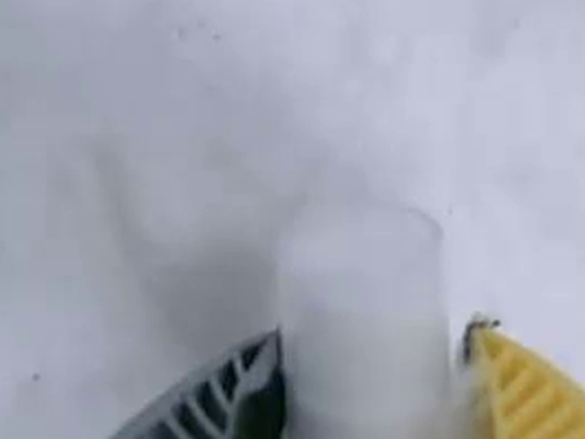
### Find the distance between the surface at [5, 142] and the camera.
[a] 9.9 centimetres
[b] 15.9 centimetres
b

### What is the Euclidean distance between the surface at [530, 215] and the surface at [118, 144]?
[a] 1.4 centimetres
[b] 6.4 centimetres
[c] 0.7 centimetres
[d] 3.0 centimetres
b

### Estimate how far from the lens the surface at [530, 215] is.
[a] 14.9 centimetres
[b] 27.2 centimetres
a

